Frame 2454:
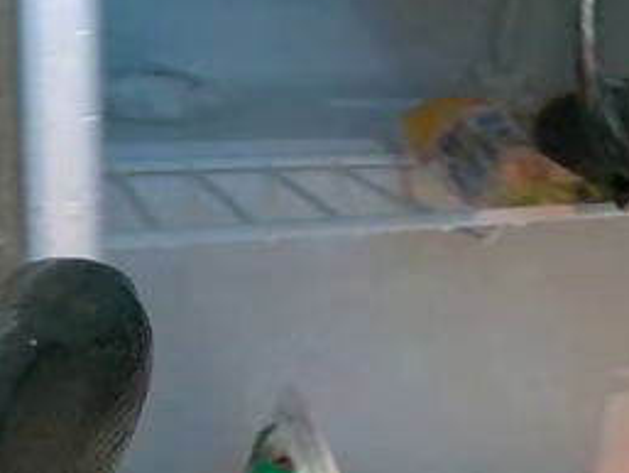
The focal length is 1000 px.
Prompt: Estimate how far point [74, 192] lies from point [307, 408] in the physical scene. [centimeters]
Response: 18.4 cm

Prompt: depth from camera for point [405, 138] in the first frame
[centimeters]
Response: 44.2 cm

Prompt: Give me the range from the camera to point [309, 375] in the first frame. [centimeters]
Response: 36.8 cm

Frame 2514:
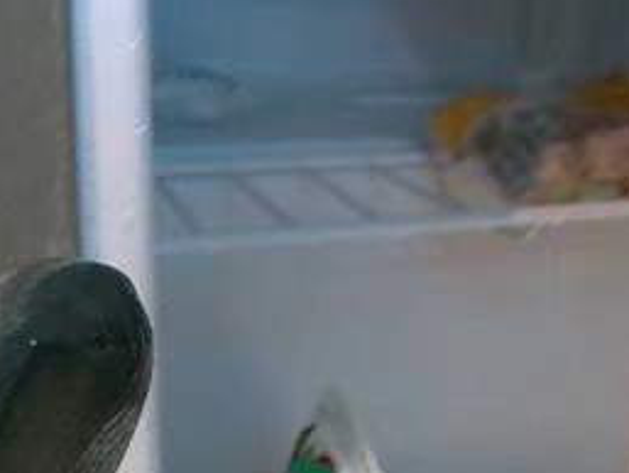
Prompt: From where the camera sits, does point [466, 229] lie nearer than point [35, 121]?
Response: No

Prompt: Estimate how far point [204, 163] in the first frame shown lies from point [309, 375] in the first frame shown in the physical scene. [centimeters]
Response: 10.4 cm

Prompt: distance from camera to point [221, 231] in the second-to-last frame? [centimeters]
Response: 32.0 cm

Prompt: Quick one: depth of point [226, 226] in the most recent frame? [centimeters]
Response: 34.2 cm

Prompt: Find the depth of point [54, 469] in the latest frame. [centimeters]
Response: 8.0 cm

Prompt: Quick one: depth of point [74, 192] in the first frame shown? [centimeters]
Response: 20.6 cm

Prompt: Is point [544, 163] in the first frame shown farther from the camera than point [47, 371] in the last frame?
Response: Yes

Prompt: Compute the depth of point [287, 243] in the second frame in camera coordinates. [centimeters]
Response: 33.1 cm

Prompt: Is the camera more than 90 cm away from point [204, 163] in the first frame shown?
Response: No

